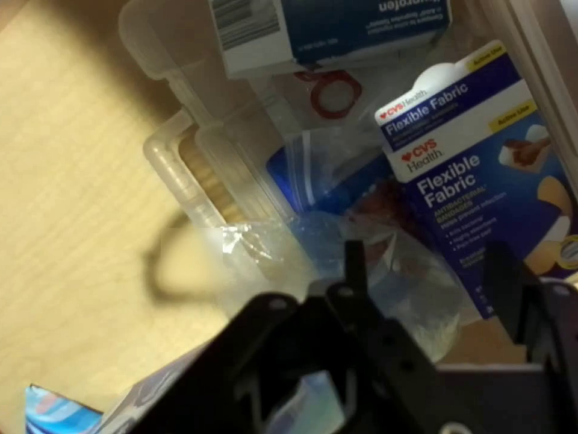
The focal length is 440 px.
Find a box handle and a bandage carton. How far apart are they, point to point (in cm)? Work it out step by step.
Box handle: pixel (177, 179), depth: about 27.4 cm
Bandage carton: pixel (483, 168), depth: about 22.0 cm
Gap across the image: about 17.2 cm
Depth gap = 27.4 - 22.0 = 5.4 cm
Distance = sqrt(gap across the image^2 + depth gap^2) = sqrt(17.2^2 + 5.4^2) = 18.0 cm
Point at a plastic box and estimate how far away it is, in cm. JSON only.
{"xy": [152, 37], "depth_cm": 23.6}
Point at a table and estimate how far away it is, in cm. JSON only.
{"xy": [44, 210], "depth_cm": 35.7}
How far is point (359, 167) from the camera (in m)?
0.256
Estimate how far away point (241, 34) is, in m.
0.217
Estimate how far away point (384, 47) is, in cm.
21.2
